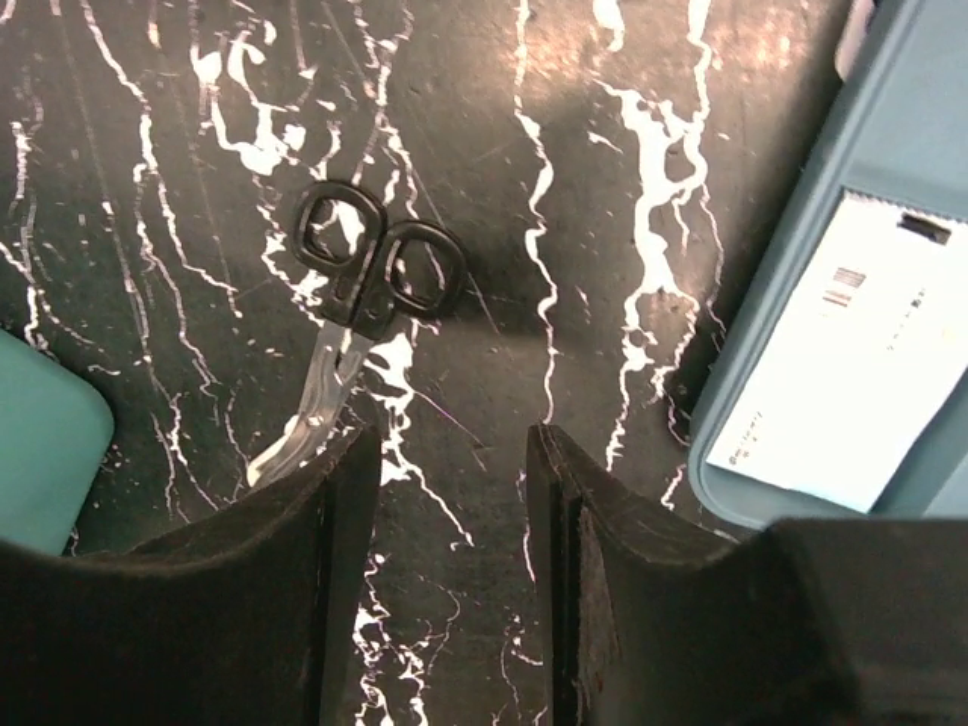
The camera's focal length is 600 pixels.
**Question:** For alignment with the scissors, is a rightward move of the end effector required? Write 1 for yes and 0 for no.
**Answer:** 0

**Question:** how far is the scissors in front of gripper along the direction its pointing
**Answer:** 7.2 centimetres

